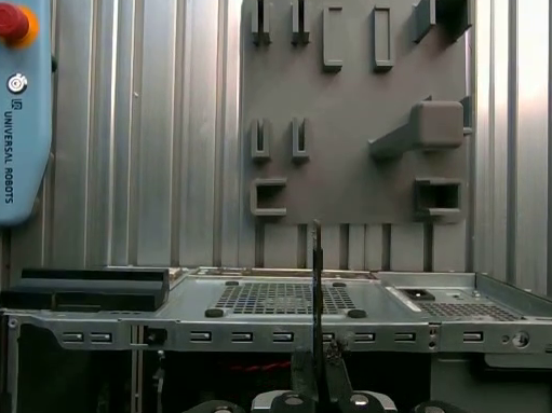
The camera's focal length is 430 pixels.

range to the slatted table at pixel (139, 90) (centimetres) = 40.1
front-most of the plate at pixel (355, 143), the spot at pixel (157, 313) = spot at pixel (157, 313)
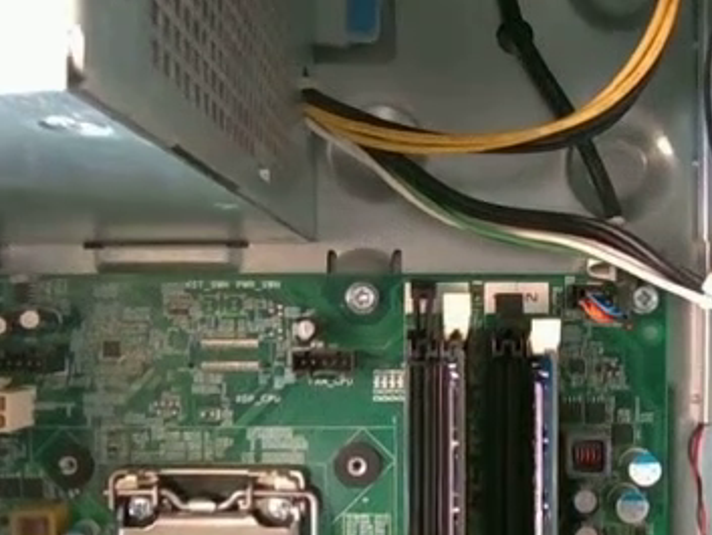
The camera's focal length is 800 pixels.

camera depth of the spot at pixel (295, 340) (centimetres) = 20.7
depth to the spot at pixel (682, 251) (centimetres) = 21.0
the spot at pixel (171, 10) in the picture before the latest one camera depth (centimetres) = 40.0
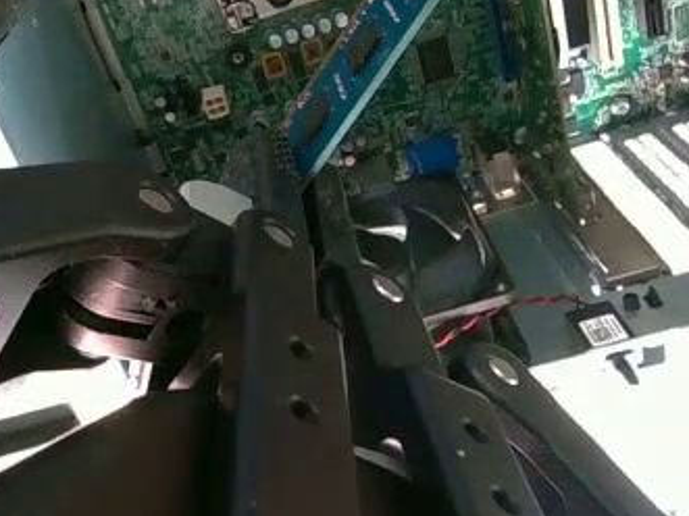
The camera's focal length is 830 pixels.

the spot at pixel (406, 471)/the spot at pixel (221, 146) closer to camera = spot at pixel (406, 471)
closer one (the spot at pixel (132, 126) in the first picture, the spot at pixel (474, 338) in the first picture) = spot at pixel (474, 338) in the first picture
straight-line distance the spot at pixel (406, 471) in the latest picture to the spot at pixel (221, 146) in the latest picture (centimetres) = 30.3
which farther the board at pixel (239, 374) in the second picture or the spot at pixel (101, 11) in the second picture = board at pixel (239, 374) in the second picture
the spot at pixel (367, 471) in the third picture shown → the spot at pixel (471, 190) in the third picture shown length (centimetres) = 30.3
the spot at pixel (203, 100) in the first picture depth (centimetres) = 40.0
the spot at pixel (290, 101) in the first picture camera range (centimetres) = 39.3
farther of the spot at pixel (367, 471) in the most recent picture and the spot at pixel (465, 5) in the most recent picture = spot at pixel (465, 5) in the most recent picture
